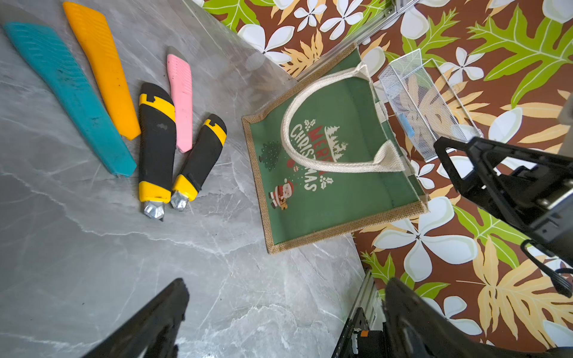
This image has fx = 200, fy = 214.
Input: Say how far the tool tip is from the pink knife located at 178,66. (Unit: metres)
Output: 0.327 metres.
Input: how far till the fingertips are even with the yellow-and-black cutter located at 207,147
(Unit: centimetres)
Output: Something like 21.4 centimetres.
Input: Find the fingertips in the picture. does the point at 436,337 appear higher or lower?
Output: In the picture, the point at 436,337 appears lower than the fingertips.
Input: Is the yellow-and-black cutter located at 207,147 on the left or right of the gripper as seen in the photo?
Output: Left, judging by the image.
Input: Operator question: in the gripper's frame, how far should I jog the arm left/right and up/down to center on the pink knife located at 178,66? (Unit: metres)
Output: Move 0.158 metres to the left and 0.091 metres up.
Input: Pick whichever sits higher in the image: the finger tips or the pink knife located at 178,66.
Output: The pink knife located at 178,66 is higher in the image.
